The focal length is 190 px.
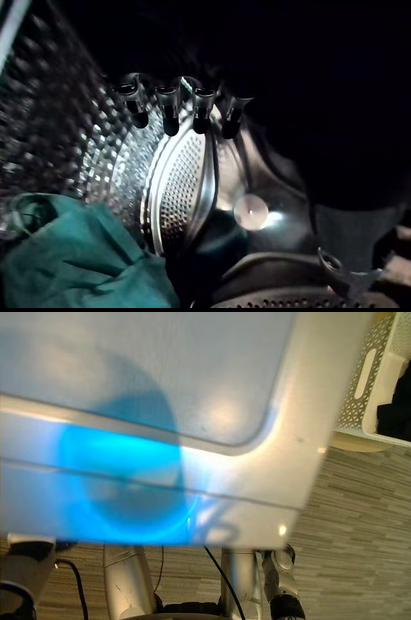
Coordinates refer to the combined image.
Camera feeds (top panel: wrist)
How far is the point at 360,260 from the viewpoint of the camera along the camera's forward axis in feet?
0.333

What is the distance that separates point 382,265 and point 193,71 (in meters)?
0.132

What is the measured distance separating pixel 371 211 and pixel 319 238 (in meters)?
0.031

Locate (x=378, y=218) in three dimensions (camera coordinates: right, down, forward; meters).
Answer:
(0.073, 0.026, 0.084)

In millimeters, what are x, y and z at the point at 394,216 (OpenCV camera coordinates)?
(77, 24, 80)

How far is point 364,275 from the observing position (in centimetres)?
10.4

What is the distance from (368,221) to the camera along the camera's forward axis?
0.087 m

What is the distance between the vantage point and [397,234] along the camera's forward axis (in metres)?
0.099

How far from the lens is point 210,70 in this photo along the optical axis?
0.065m

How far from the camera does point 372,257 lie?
98mm

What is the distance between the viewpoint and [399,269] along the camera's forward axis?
0.099 meters

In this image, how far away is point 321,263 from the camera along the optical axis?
0.118 metres

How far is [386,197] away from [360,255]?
43 millimetres
